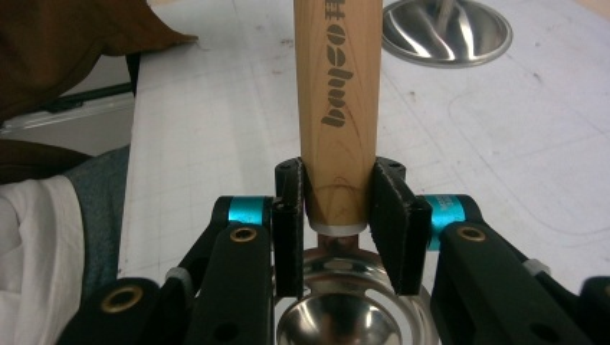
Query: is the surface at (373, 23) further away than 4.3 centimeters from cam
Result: yep
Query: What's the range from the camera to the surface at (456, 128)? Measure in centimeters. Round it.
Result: 26 centimeters
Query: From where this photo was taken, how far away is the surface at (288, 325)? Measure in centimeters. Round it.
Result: 10 centimeters
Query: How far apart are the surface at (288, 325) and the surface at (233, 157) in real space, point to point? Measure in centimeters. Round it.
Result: 18 centimeters
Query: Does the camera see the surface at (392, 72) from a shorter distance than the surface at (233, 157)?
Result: nope
